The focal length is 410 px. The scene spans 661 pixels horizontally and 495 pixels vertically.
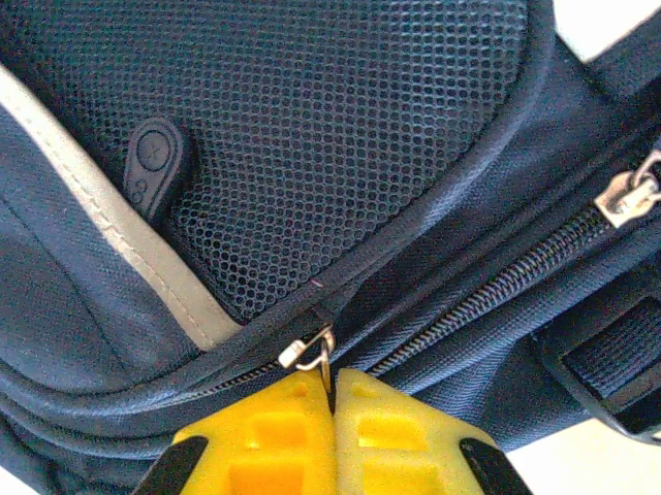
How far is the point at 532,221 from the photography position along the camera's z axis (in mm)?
100

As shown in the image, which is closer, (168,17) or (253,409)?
(253,409)

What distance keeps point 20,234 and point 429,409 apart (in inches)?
4.69

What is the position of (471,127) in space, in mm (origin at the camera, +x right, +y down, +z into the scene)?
(33, -28, 94)

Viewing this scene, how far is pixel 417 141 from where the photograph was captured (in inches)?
3.79

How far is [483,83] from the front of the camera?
0.304 ft

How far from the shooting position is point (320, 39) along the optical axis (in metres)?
0.101

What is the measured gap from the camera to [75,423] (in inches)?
4.76

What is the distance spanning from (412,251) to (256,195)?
0.141 ft

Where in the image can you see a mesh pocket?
(341,134)

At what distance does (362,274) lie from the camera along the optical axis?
0.098 metres

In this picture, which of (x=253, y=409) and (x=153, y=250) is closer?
(x=253, y=409)

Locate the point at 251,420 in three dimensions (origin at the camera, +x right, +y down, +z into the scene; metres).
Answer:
(-0.013, 0.030, 0.070)

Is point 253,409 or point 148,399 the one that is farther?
point 148,399

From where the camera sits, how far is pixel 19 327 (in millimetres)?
117

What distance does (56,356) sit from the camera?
115mm

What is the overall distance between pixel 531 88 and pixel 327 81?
1.85 inches
